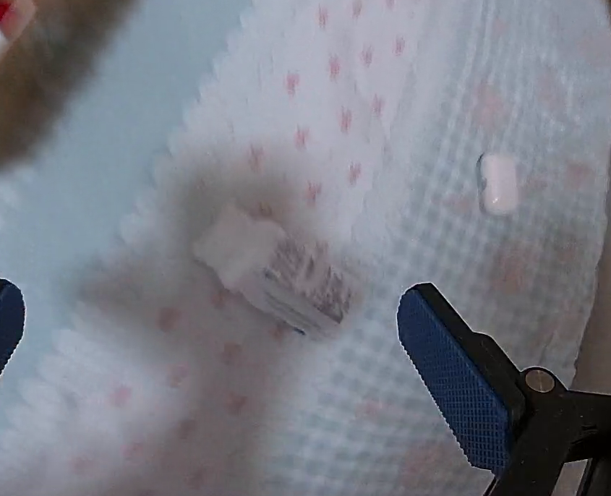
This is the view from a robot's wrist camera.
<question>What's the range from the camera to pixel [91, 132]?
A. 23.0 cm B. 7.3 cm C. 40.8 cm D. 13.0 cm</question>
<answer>A. 23.0 cm</answer>
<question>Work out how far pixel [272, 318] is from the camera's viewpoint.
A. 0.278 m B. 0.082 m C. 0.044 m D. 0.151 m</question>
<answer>A. 0.278 m</answer>
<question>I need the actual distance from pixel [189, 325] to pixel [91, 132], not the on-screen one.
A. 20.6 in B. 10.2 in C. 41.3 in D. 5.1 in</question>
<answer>D. 5.1 in</answer>
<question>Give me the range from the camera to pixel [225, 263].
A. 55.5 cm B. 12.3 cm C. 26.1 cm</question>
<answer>C. 26.1 cm</answer>
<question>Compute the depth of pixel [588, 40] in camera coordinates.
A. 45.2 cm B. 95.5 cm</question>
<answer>A. 45.2 cm</answer>
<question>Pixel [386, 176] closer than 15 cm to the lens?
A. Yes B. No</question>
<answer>B. No</answer>
